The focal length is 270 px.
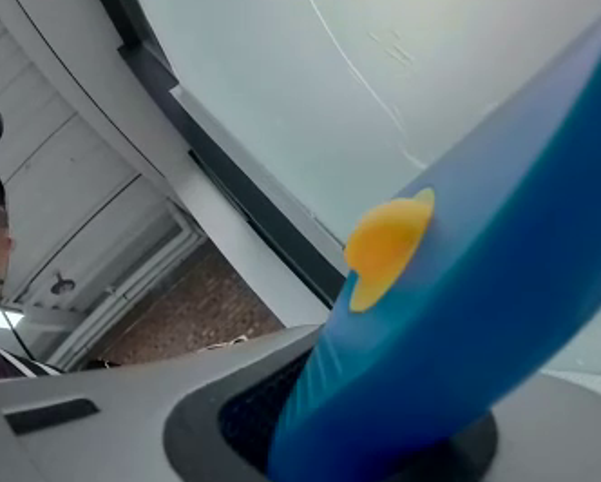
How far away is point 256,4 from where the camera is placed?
0.776 ft

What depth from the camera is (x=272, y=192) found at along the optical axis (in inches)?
25.80

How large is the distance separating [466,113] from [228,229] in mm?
1346

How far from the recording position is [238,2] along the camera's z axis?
0.258m

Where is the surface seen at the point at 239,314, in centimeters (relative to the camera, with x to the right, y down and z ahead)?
(-47.6, 57.4, 216.4)

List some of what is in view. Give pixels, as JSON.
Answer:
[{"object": "brass-bladed squeegee", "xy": [493, 229]}]

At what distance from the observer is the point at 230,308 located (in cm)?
218.7

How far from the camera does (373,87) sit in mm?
200

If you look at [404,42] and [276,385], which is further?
[404,42]

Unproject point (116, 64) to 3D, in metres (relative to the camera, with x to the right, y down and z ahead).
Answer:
(-0.848, -0.734, 0.974)

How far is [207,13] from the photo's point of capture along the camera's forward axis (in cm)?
33.1

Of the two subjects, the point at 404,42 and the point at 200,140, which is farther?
the point at 200,140

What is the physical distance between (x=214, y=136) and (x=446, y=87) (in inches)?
27.07

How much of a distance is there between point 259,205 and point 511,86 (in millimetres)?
616

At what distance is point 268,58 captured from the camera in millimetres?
299

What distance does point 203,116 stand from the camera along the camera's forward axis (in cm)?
73.8

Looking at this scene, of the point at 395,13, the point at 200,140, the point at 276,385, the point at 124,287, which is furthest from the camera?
the point at 124,287

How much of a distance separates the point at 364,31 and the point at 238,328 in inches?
86.91
